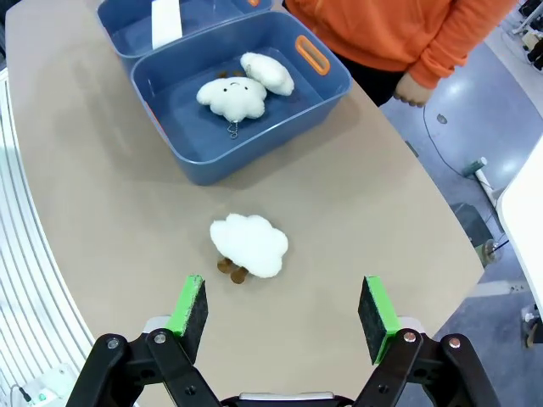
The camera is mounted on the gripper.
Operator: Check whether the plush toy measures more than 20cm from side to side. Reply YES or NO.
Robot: NO
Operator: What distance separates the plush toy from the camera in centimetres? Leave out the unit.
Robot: 38.0
